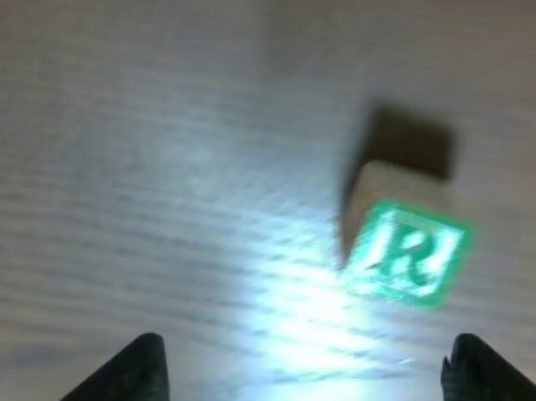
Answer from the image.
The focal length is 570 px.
Input: Tell me if the cube @ (x=408, y=238) would slide into a 2 in opening without touching the sides.
Output: yes
Input: I want to know how far the cube @ (x=408, y=238) is from the camera. A rough figure will do. Tell me briefly.
Output: In this image, the depth of the cube @ (x=408, y=238) is roughly 6 in.
